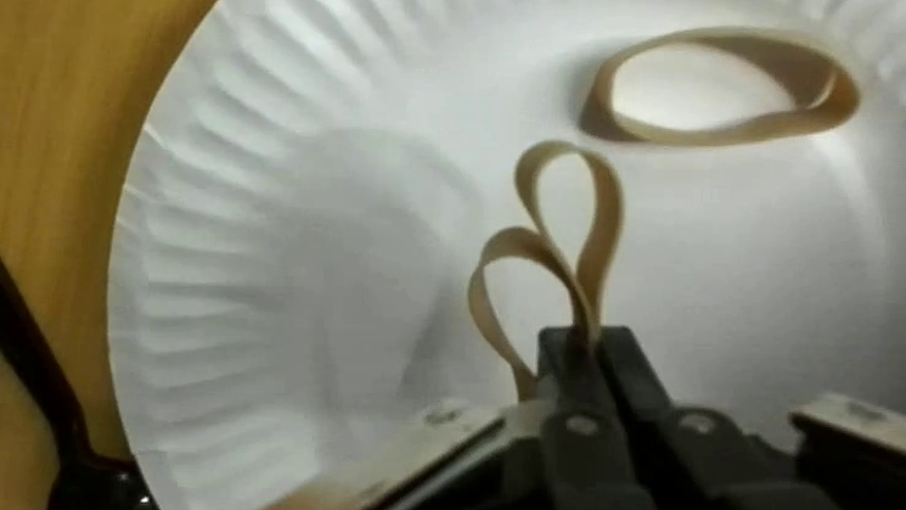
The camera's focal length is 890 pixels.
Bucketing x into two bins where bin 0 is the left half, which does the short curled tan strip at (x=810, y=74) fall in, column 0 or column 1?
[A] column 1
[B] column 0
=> [A] column 1
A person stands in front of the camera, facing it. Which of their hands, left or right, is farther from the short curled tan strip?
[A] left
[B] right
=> [B] right
